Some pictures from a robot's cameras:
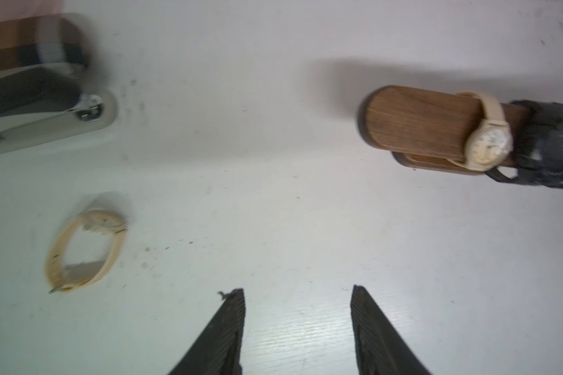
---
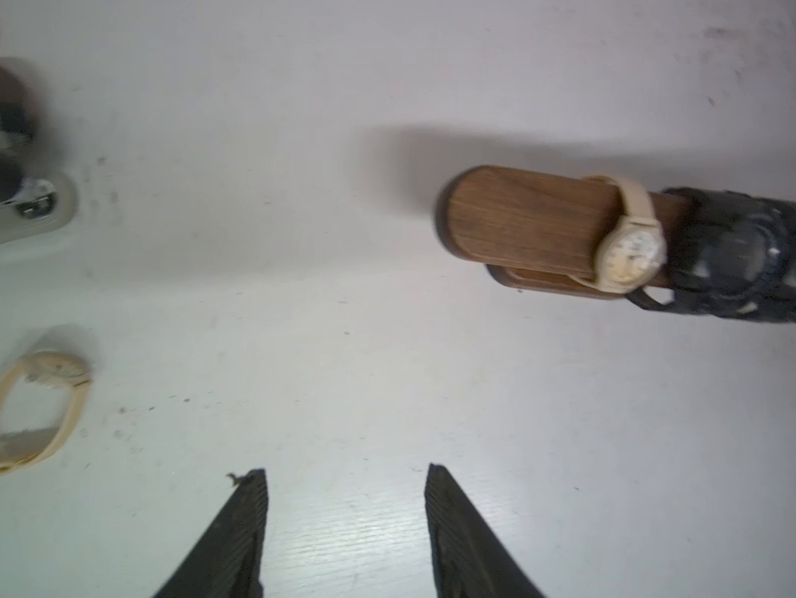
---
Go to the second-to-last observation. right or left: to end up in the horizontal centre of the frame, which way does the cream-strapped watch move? Left
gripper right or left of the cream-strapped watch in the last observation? Left
